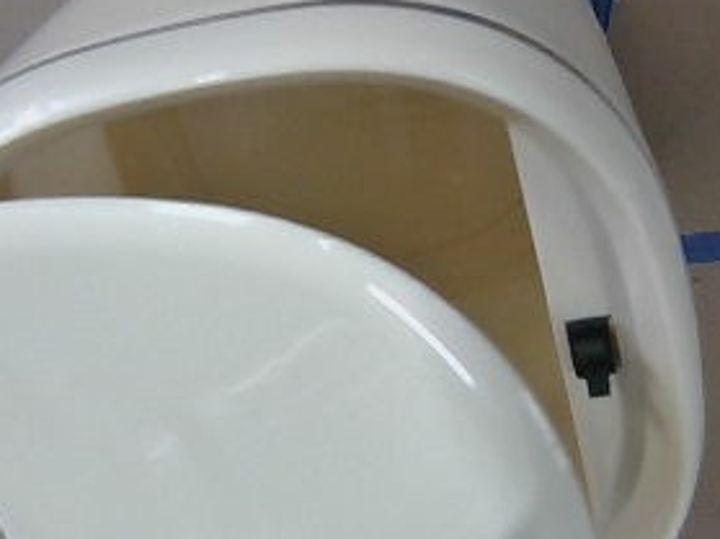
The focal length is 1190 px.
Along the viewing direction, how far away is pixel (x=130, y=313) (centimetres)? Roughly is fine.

It's 17 cm away.

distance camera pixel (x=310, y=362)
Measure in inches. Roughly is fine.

About 6 in.

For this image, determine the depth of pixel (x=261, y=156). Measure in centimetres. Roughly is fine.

31 cm.

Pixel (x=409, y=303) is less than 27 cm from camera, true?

Yep

